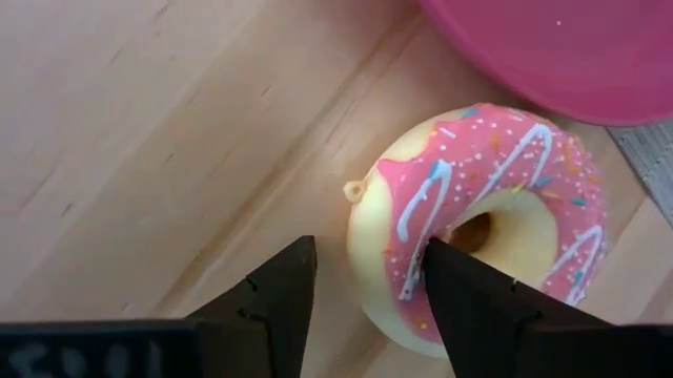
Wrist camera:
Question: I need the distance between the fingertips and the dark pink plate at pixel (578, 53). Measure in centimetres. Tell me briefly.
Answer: About 9.7 centimeters straight-line.

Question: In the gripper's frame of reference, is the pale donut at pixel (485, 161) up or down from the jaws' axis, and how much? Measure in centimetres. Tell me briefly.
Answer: Approximately 3.1 centimeters up.

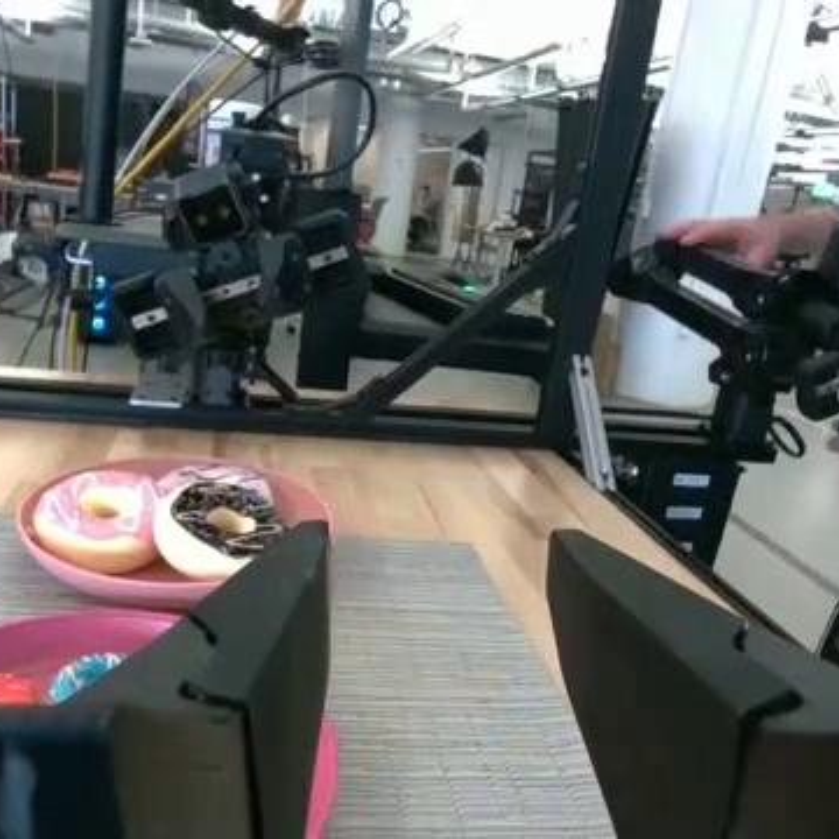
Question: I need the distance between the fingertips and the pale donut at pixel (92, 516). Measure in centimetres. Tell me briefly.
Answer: About 37.1 centimeters straight-line.

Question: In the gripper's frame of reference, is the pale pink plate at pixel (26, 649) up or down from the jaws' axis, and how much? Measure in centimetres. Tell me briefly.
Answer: Approximately 14.9 centimeters down.

